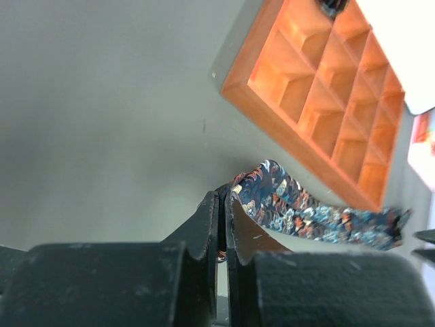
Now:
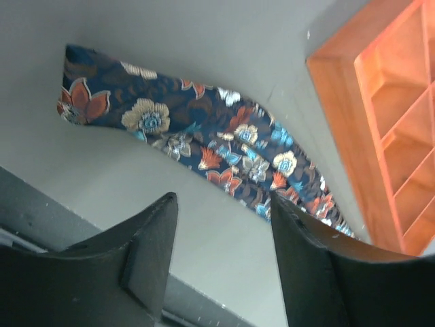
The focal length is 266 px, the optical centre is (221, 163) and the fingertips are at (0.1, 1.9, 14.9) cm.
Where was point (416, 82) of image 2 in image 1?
[306, 73]
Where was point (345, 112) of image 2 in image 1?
[264, 116]
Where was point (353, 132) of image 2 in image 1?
[277, 127]
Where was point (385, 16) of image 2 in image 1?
[258, 44]
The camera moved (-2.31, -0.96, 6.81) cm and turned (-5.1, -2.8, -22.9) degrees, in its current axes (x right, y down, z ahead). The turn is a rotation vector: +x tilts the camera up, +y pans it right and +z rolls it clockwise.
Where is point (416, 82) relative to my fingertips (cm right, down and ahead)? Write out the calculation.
Same point in image 1: (306, 73)
Lens distortion: small
With the camera's turn undone = (306, 73) rotated by (5.1, 2.8, 22.9) degrees = (358, 90)
Parallax in x = 358 − 416 = -58 px
Pixels from centre = 358 − 221 = 137 px
Depth = (focal length × move right − pixels from centre × move ahead) ÷ parallax = (266 × (-2.31) − 137 × 6.81) ÷ (-58) = (-614.46 − 932.97) ÷ (-58) = -1547.43 ÷ (-58) = 26.7 cm
Right of the camera ≈ 19.9 cm
Down from the camera ≈ -8.2 cm
From the fingertips = (right, down, depth) − fingertips = (19.9, -8.2, 26.7) − (0.1, 1.9, 14.9) = (19.8, -10.1, 11.8) cm
Between the fingers? no
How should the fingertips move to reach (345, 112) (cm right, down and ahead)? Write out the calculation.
Same point in image 1: (264, 116)
Lens distortion: small
With the camera's turn undone = (264, 116) rotated by (5.1, 2.8, 22.9) degrees = (298, 115)
Parallax in x = 298 − 345 = -47 px
Pixels from centre = 298 − 221 = 77 px
Depth = (focal length × move right − pixels from centre × move ahead) ÷ parallax = (266 × (-2.31) − 77 × 6.81) ÷ (-47) = (-614.46 − 524.37) ÷ (-47) = -1138.83 ÷ (-47) = 24.2 cm
Right of the camera ≈ 11.5 cm
Down from the camera ≈ -4.7 cm
From the fingertips = (right, down, depth) − fingertips = (11.5, -4.7, 24.2) − (0.1, 1.9, 14.9) = (11.4, -6.6, 9.3) cm
Between the fingers? no
